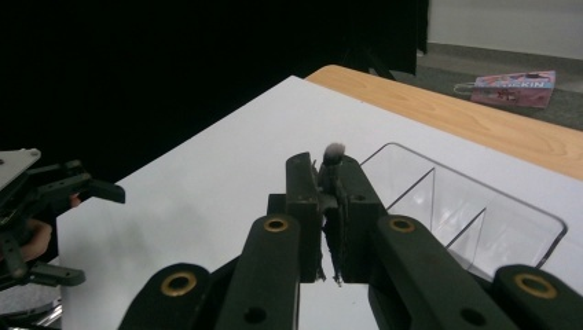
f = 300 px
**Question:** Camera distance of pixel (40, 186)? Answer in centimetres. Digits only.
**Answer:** 31.5

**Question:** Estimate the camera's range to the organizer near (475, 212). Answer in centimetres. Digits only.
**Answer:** 22.7

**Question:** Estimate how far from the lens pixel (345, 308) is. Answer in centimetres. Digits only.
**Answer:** 26.5

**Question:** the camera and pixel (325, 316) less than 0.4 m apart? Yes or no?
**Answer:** yes

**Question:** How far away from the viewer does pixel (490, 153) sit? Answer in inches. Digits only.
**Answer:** 13.5

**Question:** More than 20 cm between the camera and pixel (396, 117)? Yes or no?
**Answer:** yes

